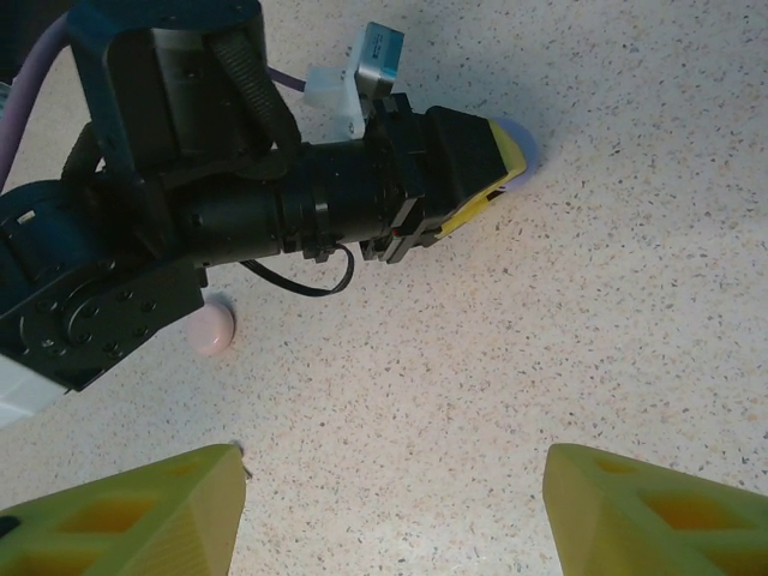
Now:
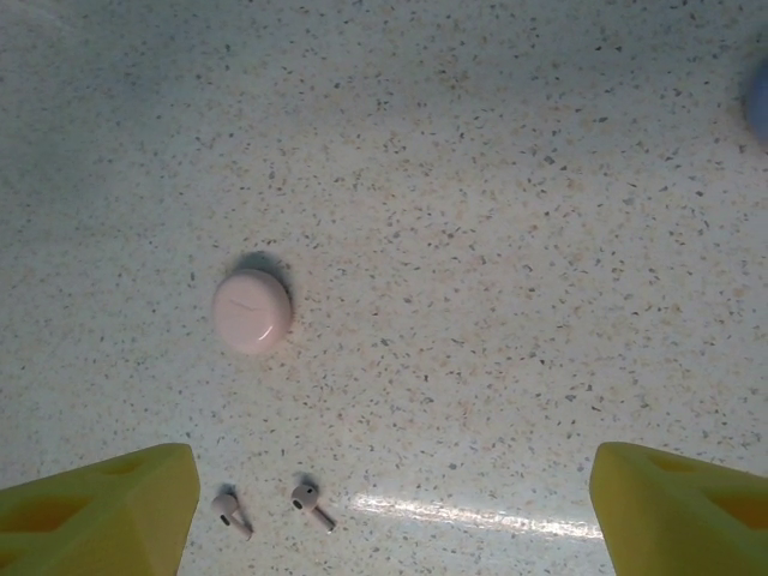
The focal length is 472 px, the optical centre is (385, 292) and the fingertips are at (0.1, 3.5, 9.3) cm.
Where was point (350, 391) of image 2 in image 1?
[266, 378]
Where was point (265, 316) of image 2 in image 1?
[215, 327]
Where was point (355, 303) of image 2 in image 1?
[271, 319]
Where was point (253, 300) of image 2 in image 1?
[210, 317]
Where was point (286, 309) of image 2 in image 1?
[231, 326]
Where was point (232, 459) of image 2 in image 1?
[192, 435]
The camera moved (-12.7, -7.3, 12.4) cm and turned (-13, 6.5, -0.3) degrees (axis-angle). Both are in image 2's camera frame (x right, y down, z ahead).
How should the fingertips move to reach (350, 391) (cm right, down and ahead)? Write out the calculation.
Same point in image 1: (266, 378)
Lens distortion: small
Without the rotation = (266, 378) rotated by (13, -6.5, 0.3) degrees = (209, 270)
Disparity in x = 209 - 350 = -141 px
Pixels from centre = 209 - 385 = -176 px
Depth = (focal length × move right - pixels from centre × move ahead) / disparity = (472 × (-12.7) - (-176) × 12.4) / (-141) = (-5994.4 - (-2182.4)) / (-141) = -3812 / (-141) = 27.0 cm
Right of the camera = (x - centre x) × depth / focal length = (350 - 385) × 27.0 / 472 = -2.0 cm
Down from the camera = (y - centre y) × depth / focal length = (391 - 292) × 27.0 / 472 = 5.7 cm
From the fingertips = (right, down, depth) - fingertips = (-2.0, 5.7, 27.0) - (0.1, 3.5, 9.3) = (-2.1, 2.2, 17.7) cm
Between the fingers? no
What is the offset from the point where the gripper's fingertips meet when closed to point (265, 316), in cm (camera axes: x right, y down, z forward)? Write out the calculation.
Same point in image 1: (215, 327)
Lens distortion: small
Without the rotation = (215, 327) rotated by (13, -6.5, 0.3) degrees = (150, 217)
Disparity in x = 150 - 265 = -115 px
Pixels from centre = 150 - 385 = -235 px
Depth = (focal length × move right - pixels from centre × move ahead) / disparity = (472 × (-12.7) - (-235) × 12.4) / (-115) = (-5994.4 - (-2914)) / (-115) = -3080.4 / (-115) = 26.8 cm
Right of the camera = (x - centre x) × depth / focal length = (265 - 385) × 26.8 / 472 = -6.8 cm
Down from the camera = (y - centre y) × depth / focal length = (316 - 292) × 26.8 / 472 = 1.4 cm
From the fingertips = (right, down, depth) - fingertips = (-6.8, 1.4, 26.8) - (0.1, 3.5, 9.3) = (-6.9, -2.1, 17.5) cm
Between the fingers? no
